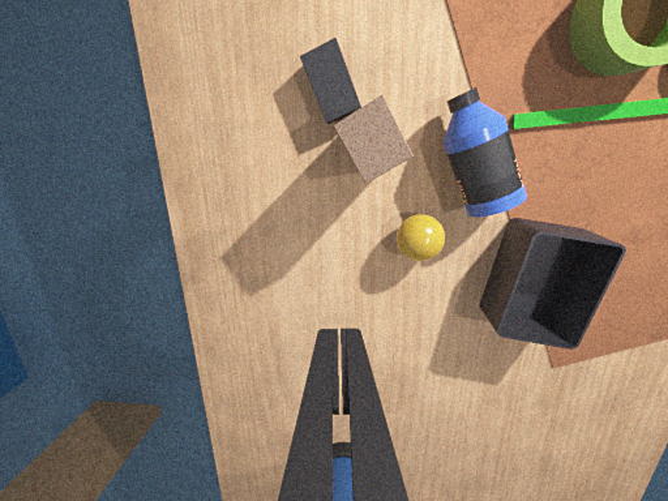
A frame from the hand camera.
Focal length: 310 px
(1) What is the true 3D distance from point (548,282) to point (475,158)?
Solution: 21 centimeters
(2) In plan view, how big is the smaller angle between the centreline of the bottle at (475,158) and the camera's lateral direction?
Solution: 65°
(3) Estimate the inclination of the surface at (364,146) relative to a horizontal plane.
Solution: 0°
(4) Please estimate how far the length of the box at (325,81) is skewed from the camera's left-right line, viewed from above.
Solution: 67°
